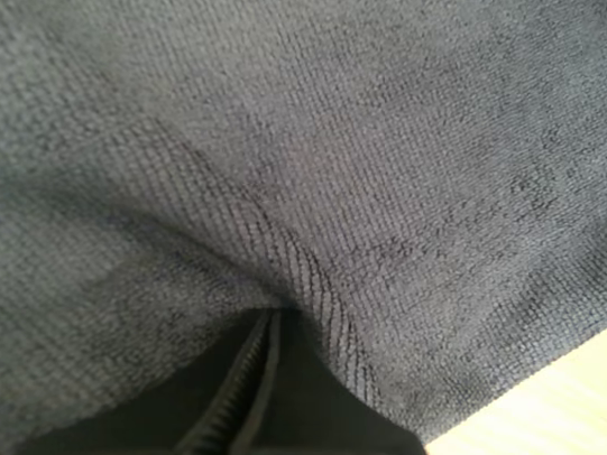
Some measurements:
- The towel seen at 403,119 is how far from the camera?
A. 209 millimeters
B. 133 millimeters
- B
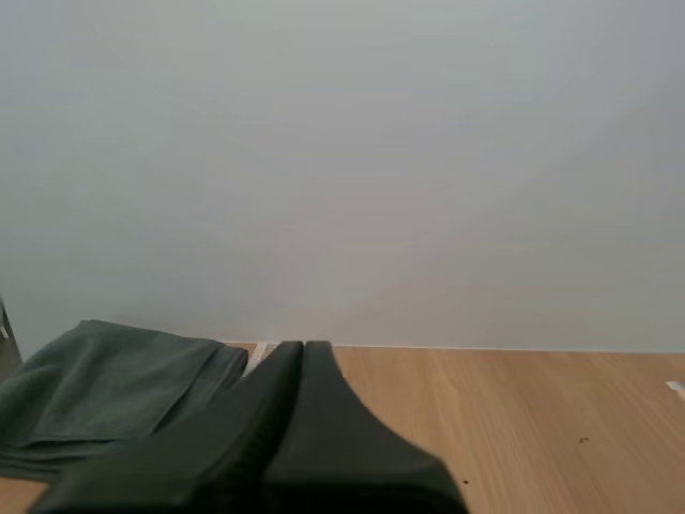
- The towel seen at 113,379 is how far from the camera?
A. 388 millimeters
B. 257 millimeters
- A
